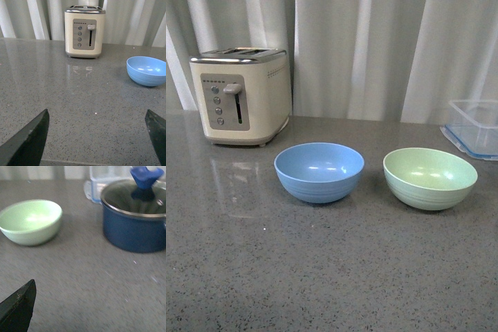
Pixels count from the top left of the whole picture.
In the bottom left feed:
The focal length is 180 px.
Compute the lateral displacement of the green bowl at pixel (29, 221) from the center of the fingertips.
Roughly 17.1 centimetres to the left.
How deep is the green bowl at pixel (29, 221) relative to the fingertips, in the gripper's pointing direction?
36.0 centimetres.
